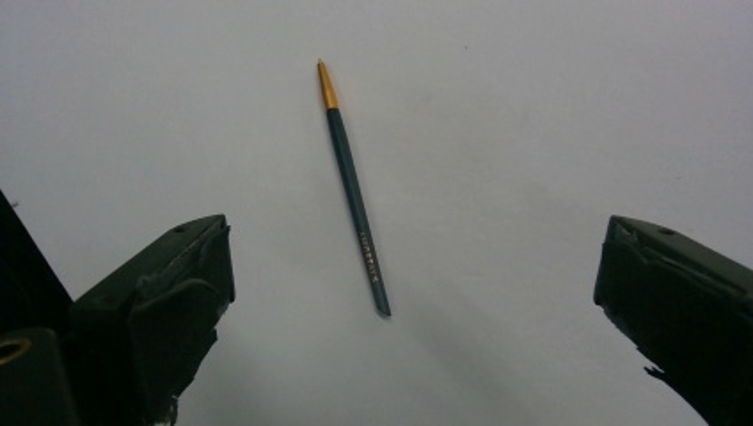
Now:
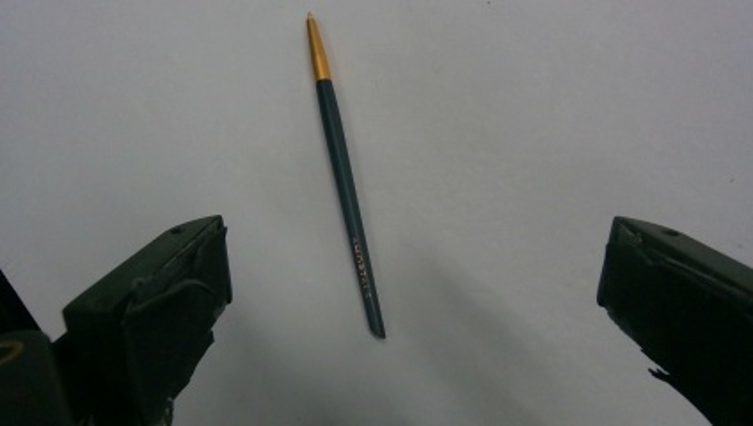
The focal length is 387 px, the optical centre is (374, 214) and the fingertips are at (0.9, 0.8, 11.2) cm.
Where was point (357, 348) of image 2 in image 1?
[366, 326]
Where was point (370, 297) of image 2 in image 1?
[376, 281]
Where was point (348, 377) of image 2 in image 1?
[358, 351]
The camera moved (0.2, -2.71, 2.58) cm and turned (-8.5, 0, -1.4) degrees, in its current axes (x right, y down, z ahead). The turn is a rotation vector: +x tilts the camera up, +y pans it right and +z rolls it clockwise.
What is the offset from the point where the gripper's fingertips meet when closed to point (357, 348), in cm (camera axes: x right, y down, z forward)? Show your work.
Match in image 1: (366, 326)
Lens distortion: small
With the camera's turn undone = (366, 326) rotated by (8.5, 0, 1.4) degrees = (364, 266)
Disparity in y = 266 − 348 = -82 px
Pixels from centre = 266 − 214 = 52 px
Depth = (focal length × move down − pixels from centre × move ahead) ÷ disparity = (387 × (-2.71) − 52 × 2.58) ÷ (-82) = (-1048.77 − 134.16) ÷ (-82) = -1182.93 ÷ (-82) = 14.4 cm
Right of the camera = (x − centre x) × depth ÷ focal length = (357 − 374) × 14.4 ÷ 387 = -0.6 cm
Down from the camera = (y − centre y) × depth ÷ focal length = (348 − 214) × 14.4 ÷ 387 = 5.0 cm
Offset = (right, down, depth) − fingertips = (-0.6, 5.0, 14.4) − (0.9, 0.8, 11.2) = (-1.5, 4.2, 3.2) cm
If I closed now, would that point be between the fingertips? no
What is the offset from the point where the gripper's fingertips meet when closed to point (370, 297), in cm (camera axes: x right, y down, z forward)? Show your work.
Match in image 1: (376, 281)
Lens distortion: small
With the camera's turn undone = (376, 281) rotated by (8.5, 0, 1.4) degrees = (375, 223)
Disparity in y = 223 − 297 = -74 px
Pixels from centre = 223 − 214 = 9 px
Depth = (focal length × move down − pixels from centre × move ahead) ÷ disparity = (387 × (-2.71) − 9 × 2.58) ÷ (-74) = (-1048.77 − 23.22) ÷ (-74) = -1071.99 ÷ (-74) = 14.5 cm
Right of the camera = (x − centre x) × depth ÷ focal length = (370 − 374) × 14.5 ÷ 387 = -0.1 cm
Down from the camera = (y − centre y) × depth ÷ focal length = (297 − 214) × 14.5 ÷ 387 = 3.1 cm
Offset = (right, down, depth) − fingertips = (-0.1, 3.1, 14.5) − (0.9, 0.8, 11.2) = (-1.0, 2.3, 3.3) cm
If I closed now, would that point be between the fingertips? no
